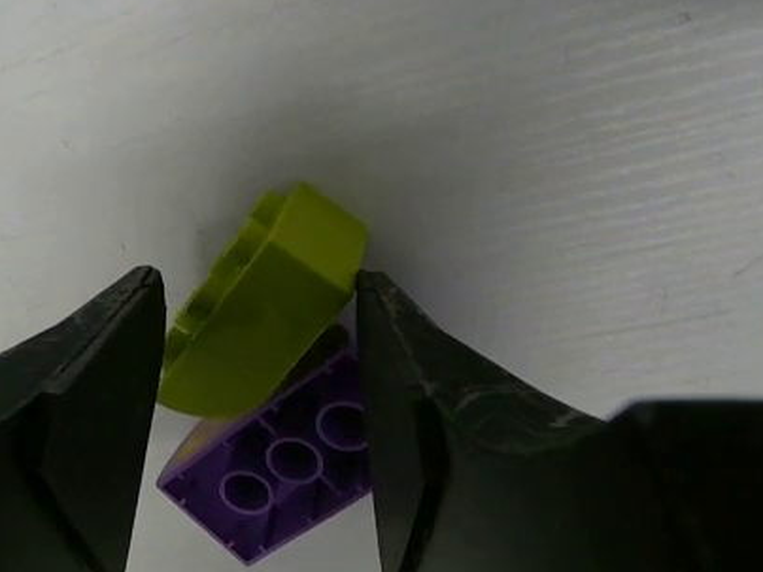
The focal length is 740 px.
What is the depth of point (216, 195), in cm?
16.8
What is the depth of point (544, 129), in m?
0.149
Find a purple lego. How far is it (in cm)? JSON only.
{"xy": [257, 478], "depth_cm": 16.8}
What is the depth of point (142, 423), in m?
0.130
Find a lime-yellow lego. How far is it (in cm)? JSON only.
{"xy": [280, 286], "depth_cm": 13.9}
